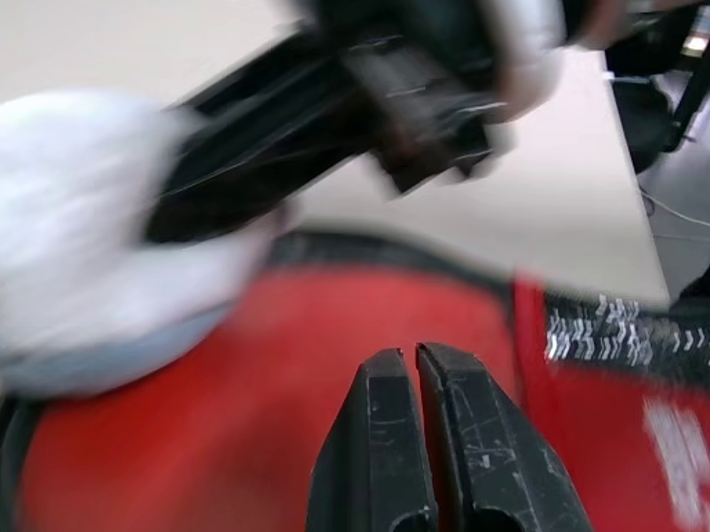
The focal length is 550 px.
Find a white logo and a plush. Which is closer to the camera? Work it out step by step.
White logo: at (673, 430), depth: about 15.5 cm
Plush: at (42, 275), depth: about 12.0 cm
Comparison: 12.0 < 15.5
Closer to the camera: plush
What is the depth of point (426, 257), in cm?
22.1
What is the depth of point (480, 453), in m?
0.066
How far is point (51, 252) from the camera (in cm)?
11.9
